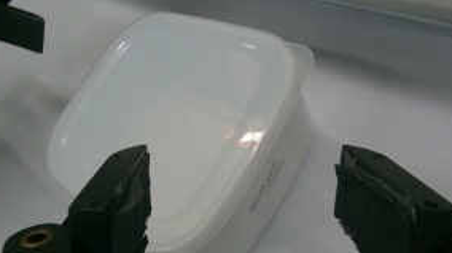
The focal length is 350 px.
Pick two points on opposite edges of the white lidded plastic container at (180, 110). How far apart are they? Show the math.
Actual span ≈ 13.4 cm
Opposite edges: (96, 64), (286, 192)
Apparent span = √((286 - 96)² + (192 - 64)²) = 229 px
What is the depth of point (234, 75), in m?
0.157
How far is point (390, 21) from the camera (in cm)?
21.0
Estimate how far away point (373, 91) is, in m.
0.197
